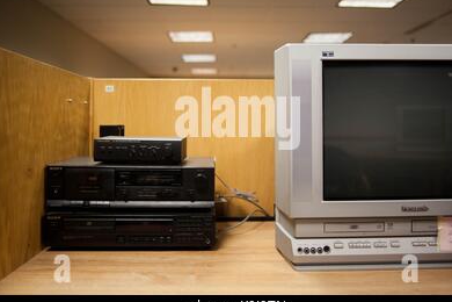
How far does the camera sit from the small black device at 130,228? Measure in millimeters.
About 1086 millimeters
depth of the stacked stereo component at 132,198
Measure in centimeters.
About 110.1 centimeters
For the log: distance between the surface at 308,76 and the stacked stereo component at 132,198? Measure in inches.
About 21.1 inches
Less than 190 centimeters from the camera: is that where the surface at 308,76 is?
Yes
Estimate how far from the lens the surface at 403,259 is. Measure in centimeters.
About 101.6 centimeters
